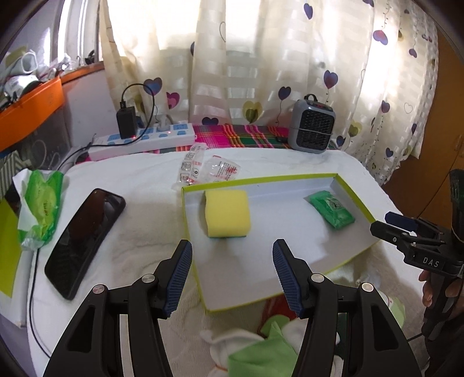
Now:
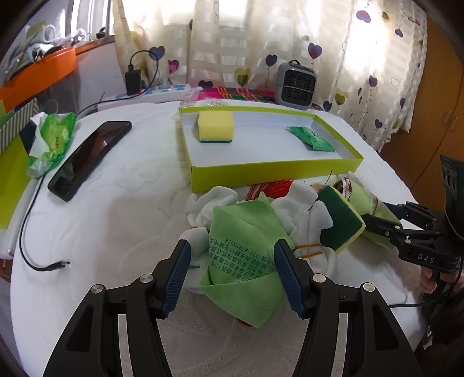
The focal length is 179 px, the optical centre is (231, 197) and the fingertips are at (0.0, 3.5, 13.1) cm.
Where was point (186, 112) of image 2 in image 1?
[189, 191]
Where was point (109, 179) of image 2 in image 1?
[108, 278]
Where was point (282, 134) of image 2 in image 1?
[301, 210]
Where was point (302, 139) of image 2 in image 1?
[323, 214]
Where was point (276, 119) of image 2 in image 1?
[294, 186]
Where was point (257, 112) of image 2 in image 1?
[274, 182]
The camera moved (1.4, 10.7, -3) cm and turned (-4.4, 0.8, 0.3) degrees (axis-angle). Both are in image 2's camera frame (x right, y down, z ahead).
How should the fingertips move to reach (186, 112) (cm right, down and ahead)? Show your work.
Match in image 1: (189, 191)
Lens distortion: too large to triangulate
Depth by eye ≈ 25.1 cm
Right of the camera ≈ -7.1 cm
Down from the camera ≈ -13.1 cm
Offset = (right, down, depth) - fingertips = (-7.1, -13.1, 25.1) - (0.0, 3.5, 13.1) = (-7.1, -16.6, 12.0) cm
If I closed now, would that point be between the fingertips? no
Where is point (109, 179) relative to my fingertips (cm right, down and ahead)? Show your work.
Match in image 1: (108, 278)
Lens distortion: too large to triangulate
Depth by eye ≈ 18.4 cm
Right of the camera ≈ -15.1 cm
Down from the camera ≈ -2.2 cm
Offset = (right, down, depth) - fingertips = (-15.1, -2.2, 18.4) - (0.0, 3.5, 13.1) = (-15.1, -5.7, 5.3) cm
If I closed now, would that point be between the fingertips? no
